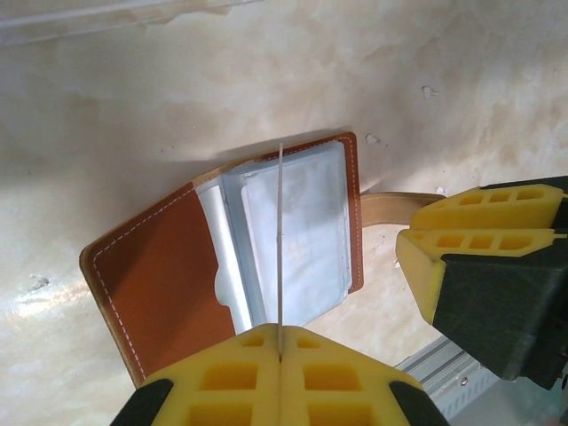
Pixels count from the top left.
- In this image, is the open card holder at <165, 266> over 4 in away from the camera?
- yep
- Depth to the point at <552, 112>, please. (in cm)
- approximately 29.9 cm
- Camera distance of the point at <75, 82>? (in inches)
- approximately 5.0 in
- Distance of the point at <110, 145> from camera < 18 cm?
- yep
